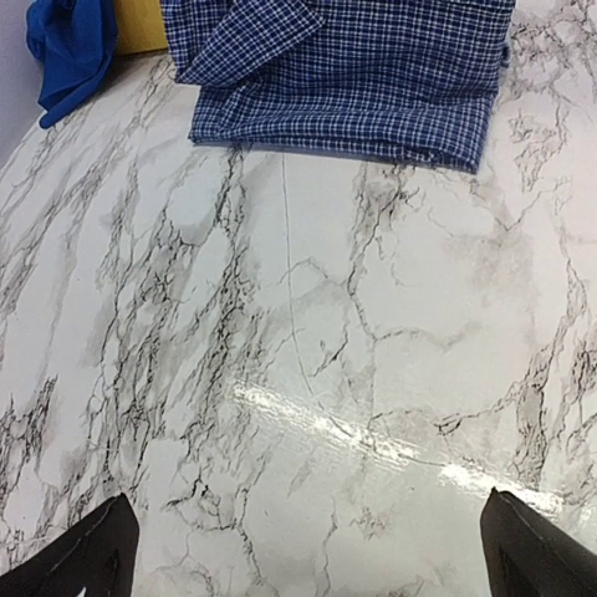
In the tool frame, what is the left/right and up/down move toward the cloth at (392,80)?
(1) 56 mm left, 121 mm down
(2) 56 mm right, 121 mm down
(3) 56 mm left, 121 mm up
(4) 56 mm right, 121 mm up
-> 4
Does the TCP fall short of the cloth at (392,80) after 550 mm along its heading?
(1) No
(2) Yes
-> 1
